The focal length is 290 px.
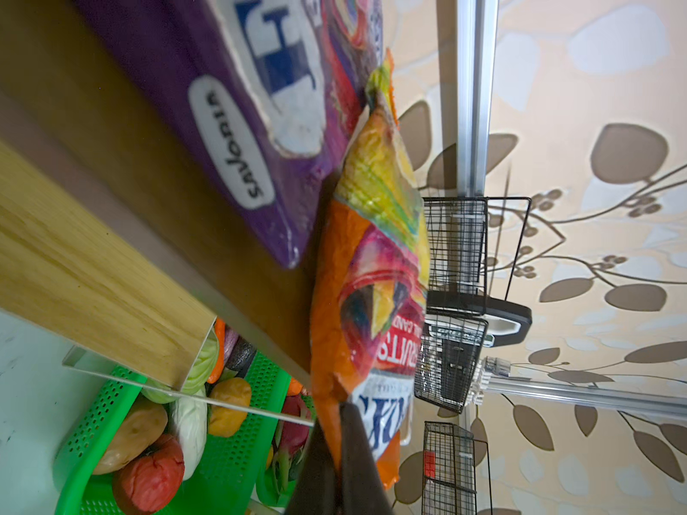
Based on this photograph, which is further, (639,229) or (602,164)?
(639,229)

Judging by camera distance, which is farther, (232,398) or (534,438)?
(534,438)

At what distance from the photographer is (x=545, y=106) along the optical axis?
287 mm

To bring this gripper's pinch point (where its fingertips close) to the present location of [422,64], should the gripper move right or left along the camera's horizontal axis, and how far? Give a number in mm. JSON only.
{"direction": "right", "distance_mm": 78}

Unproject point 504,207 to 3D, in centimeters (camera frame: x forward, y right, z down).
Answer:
(38.8, 21.5, -6.2)

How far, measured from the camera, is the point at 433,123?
31.9 cm

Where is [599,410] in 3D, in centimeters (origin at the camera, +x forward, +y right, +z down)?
(76.8, 67.3, 37.6)

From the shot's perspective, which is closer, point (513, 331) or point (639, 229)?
point (513, 331)

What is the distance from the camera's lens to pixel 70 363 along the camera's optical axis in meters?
0.30

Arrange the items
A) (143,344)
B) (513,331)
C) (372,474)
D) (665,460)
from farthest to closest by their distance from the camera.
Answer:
(665,460) → (513,331) → (143,344) → (372,474)

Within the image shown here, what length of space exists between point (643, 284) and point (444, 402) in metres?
0.36

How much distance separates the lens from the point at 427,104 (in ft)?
1.00

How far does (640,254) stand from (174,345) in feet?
1.91

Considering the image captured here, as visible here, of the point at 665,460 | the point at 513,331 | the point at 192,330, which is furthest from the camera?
the point at 665,460

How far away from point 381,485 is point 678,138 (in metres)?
0.42

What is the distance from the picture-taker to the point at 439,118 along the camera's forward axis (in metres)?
0.31

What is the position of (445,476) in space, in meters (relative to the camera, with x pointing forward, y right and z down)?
(0.742, 0.260, 0.526)

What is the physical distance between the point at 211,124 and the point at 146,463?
1.325ft

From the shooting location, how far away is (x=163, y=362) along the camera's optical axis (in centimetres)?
23.4

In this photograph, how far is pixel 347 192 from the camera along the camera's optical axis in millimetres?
88

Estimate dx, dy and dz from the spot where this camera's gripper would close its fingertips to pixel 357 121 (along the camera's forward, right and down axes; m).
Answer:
(0.012, 0.007, -0.098)

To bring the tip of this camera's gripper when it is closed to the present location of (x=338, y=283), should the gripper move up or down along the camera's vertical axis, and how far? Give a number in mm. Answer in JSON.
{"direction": "up", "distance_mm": 44}

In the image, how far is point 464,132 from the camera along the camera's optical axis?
29.4cm

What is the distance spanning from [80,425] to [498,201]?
539 mm

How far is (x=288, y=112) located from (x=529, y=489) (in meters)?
0.99

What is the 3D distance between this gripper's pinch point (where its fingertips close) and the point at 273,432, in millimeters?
455

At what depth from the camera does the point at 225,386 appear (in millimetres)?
430
